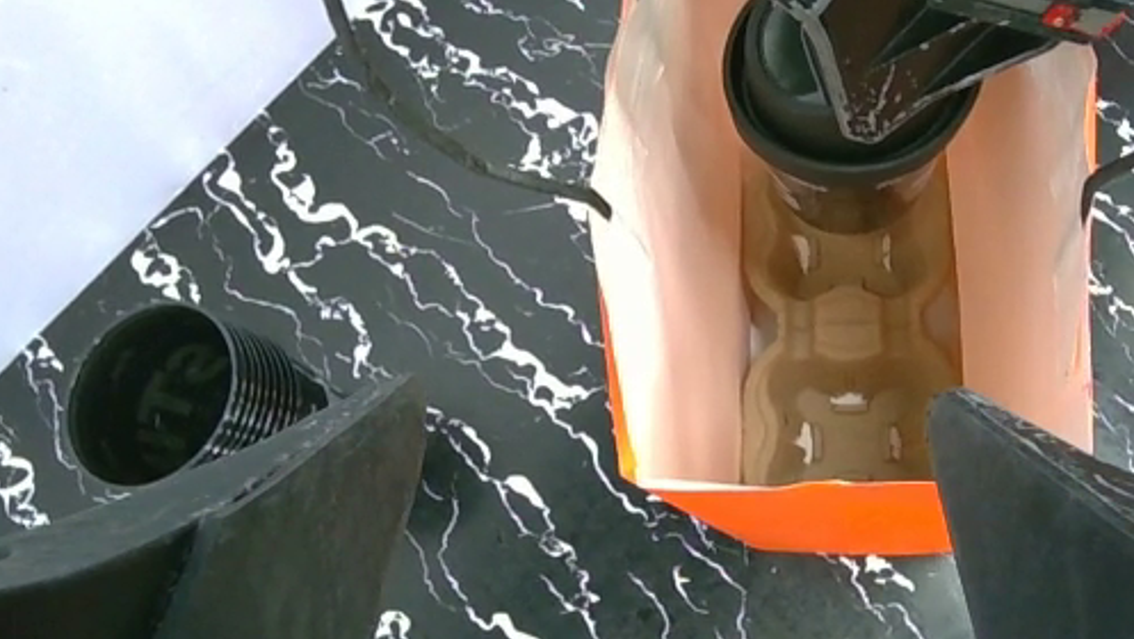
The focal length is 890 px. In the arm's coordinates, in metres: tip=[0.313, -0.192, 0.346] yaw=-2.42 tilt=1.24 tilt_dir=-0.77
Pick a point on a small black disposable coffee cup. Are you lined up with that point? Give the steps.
Small black disposable coffee cup: at (176, 391)
Going straight down, the gripper lands at: (810, 563)
Offset right in the image ≈ -0.321 m
Offset up in the image ≈ 0.079 m
Image right, in the arm's axes = (cos(yaw), sin(yaw)) = (cos(-2.42), sin(-2.42)) = (-0.751, -0.661)
Image up, in the arm's axes = (-sin(yaw), cos(yaw)) = (0.661, -0.751)
Move = offset right × image right + offset up × image up = -0.321 × (-0.751, -0.661) + 0.079 × (0.661, -0.751) = (0.293, 0.153) m
New position = tip + move = (0.313, -0.192) + (0.293, 0.153) = (0.606, -0.039) m
Length of the move = √(0.293² + 0.153²) = 0.331 m
Lined up (within 0.02 m)? 0.331 ≥ 0.02, so no
